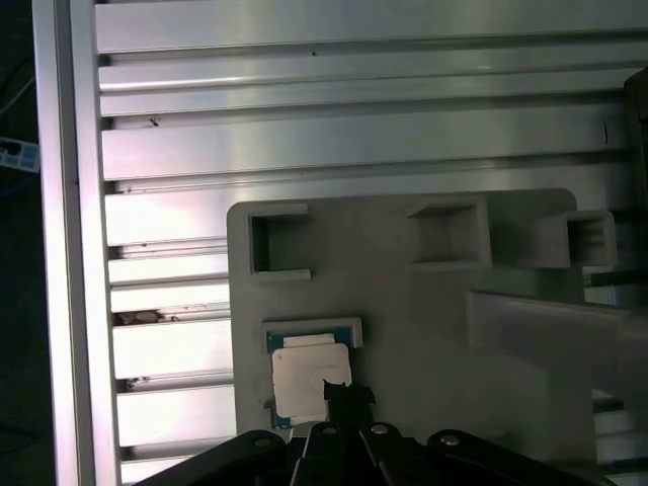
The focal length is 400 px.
How much distance separates the camera from the spot at (497,184) in cm? 25.3
Camera distance of the spot at (613,35) in cm? 26.2
Depth reading at the spot at (274,249) in cm? 23.9
